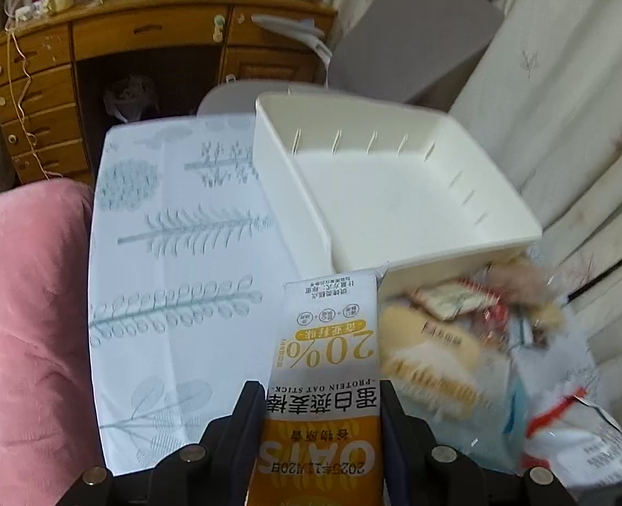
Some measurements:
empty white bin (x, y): [402, 183]
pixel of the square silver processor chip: not in frame
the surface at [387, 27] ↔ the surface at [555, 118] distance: 50.9 centimetres
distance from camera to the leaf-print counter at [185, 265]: 30.1 centimetres
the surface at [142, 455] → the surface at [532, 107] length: 75.9 centimetres
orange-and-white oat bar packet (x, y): [323, 406]
